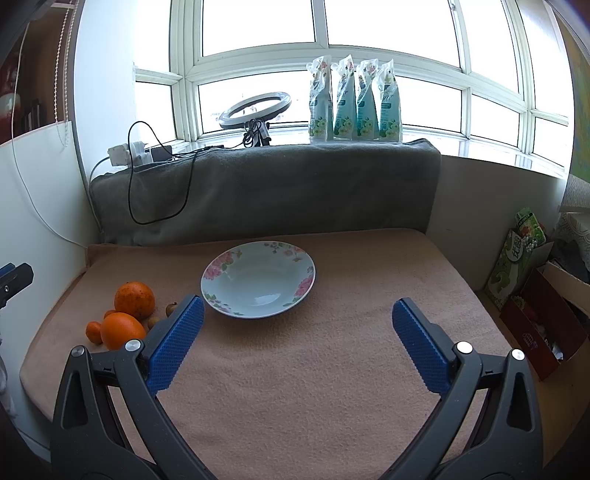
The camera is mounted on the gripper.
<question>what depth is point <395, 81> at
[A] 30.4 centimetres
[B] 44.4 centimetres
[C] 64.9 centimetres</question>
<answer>[B]</answer>
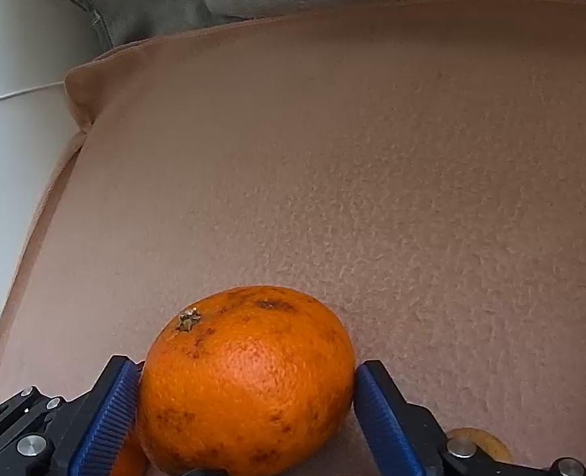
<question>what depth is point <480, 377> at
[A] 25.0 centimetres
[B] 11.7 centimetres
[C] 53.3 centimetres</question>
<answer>[B]</answer>
